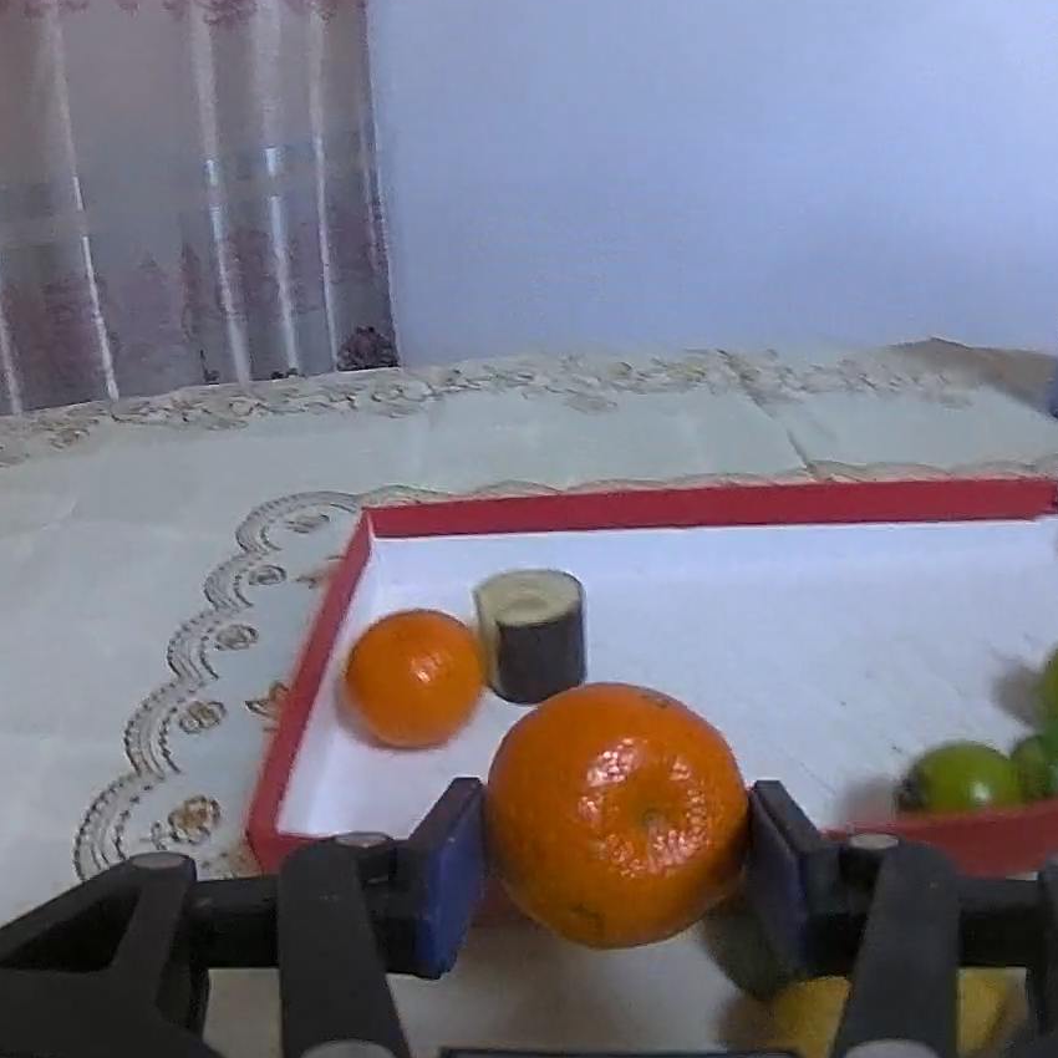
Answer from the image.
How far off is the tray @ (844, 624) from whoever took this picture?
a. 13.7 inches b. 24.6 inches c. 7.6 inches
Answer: a
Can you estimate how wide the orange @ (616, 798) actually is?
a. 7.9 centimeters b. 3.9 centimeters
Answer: b
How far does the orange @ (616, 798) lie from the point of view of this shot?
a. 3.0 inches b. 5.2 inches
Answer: b
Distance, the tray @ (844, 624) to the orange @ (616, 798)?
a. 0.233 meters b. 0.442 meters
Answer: a
